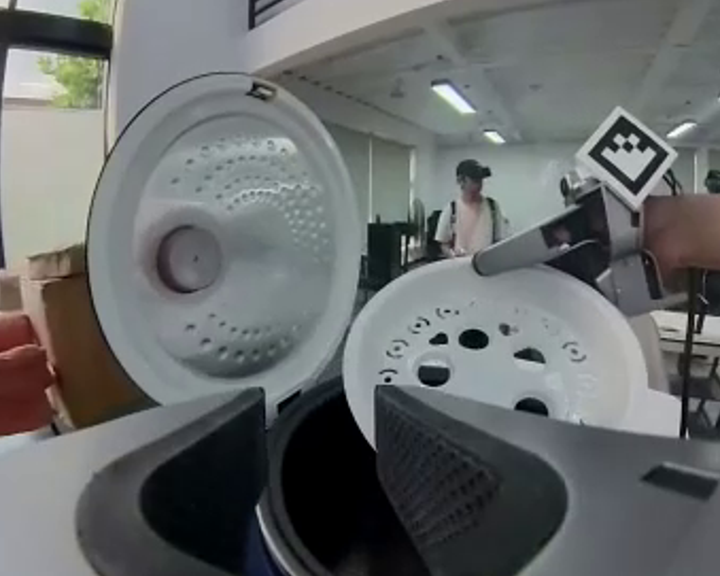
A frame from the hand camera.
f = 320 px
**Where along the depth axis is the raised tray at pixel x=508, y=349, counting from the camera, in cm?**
28.3 cm or so.

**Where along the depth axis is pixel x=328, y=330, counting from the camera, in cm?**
32.3 cm or so.

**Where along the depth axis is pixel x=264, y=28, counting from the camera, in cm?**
223.4 cm or so.

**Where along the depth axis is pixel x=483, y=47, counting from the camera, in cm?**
247.6 cm or so.

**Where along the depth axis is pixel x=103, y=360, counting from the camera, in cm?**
135.9 cm or so.

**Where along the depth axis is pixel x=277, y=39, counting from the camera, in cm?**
219.6 cm or so.

